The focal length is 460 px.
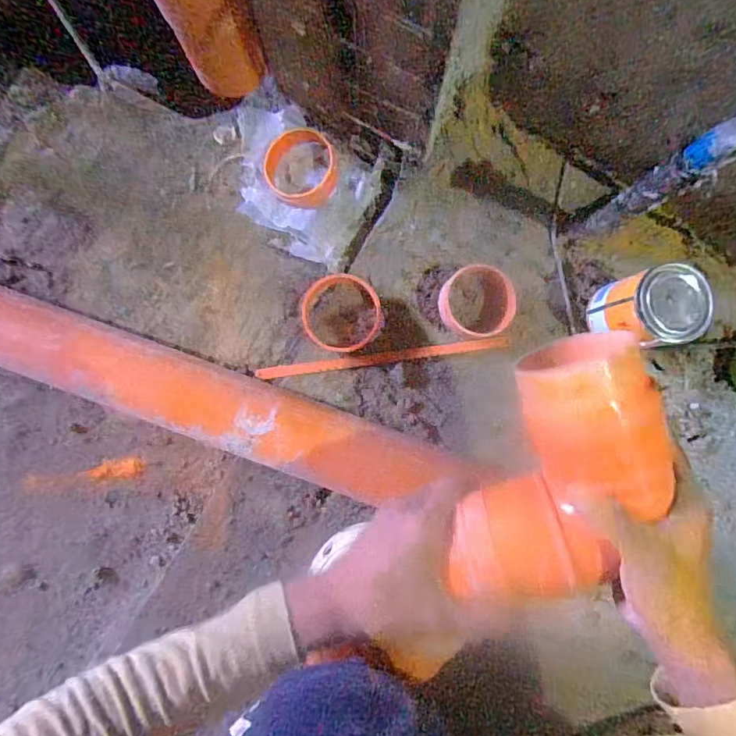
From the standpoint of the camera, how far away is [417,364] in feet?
1.794

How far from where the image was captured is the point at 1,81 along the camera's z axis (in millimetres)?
624

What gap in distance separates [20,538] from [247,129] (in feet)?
1.891

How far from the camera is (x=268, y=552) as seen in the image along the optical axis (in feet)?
1.790

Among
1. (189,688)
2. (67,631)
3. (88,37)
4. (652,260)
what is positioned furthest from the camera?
(88,37)

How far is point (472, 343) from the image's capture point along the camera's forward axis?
55.6cm

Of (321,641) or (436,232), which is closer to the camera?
(321,641)

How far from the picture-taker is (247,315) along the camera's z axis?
58.5cm

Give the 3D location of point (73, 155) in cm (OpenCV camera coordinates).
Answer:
(-36.5, -26.5, 58.9)

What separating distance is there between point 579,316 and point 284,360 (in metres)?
0.366

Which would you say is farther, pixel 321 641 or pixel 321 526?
pixel 321 526

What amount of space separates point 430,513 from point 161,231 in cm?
47.6

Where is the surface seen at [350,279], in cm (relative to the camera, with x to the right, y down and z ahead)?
(-2.0, -10.5, 54.1)

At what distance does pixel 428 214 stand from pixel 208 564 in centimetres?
48.8

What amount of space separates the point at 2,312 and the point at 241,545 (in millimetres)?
343

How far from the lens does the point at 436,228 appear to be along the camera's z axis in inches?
22.08

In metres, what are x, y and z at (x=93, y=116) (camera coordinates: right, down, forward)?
(-0.342, -0.315, 0.589)

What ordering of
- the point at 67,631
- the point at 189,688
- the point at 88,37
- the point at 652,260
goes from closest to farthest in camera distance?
the point at 189,688 < the point at 652,260 < the point at 67,631 < the point at 88,37

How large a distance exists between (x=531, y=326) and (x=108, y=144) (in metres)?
0.575

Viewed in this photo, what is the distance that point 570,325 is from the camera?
0.548m

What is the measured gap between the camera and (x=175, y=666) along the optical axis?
29.9cm

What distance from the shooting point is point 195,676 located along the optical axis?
0.295m

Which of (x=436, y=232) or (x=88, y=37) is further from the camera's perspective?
(x=88, y=37)
